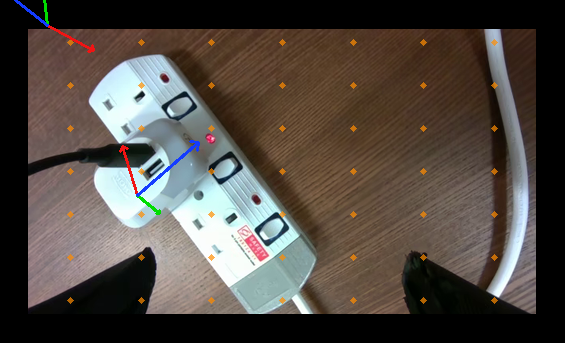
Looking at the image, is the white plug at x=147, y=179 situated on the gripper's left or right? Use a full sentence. To center on the white plug at x=147, y=179, the arm must translate left.
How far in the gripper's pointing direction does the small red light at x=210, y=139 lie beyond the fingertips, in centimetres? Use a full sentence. Measured along the approach axis, the fingertips are short of the small red light at x=210, y=139 by 10.4 cm.
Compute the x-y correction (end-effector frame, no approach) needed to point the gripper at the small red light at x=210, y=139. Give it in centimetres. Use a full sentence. To center the small red light at x=210, y=139 on the tool axis, the gripper moves 4.9 cm left and 1.5 cm up.
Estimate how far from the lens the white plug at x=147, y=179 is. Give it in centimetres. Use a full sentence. Seen from the camera, the white plug at x=147, y=179 lies at a depth of 15.1 cm.
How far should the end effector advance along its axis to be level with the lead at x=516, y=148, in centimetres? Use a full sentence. The lead at x=516, y=148 lies ahead of the gripper tips, along the gripper axis, by 9.2 cm.
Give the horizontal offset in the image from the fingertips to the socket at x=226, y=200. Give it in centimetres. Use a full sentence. Compared with the fingertips, the socket at x=226, y=200 sits off to the side by 3.7 cm left.
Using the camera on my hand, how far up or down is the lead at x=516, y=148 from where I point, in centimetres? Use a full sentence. According to the wrist camera, the lead at x=516, y=148 sits relative to the claw's center line at 1.4 cm up.
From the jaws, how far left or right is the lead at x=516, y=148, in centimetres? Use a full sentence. The lateral shift required before the jaws line up with the lead at x=516, y=148 is 15.9 cm right.
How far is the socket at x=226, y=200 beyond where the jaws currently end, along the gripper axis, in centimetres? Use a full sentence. Moving straight along its axis, the tool tip reaches the level of the socket at x=226, y=200 after 8.4 cm.
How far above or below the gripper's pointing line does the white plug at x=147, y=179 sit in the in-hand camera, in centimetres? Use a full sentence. Seen from the wrist camera, the white plug at x=147, y=179 sits off the gripper axis vertically, at 0.4 cm up.
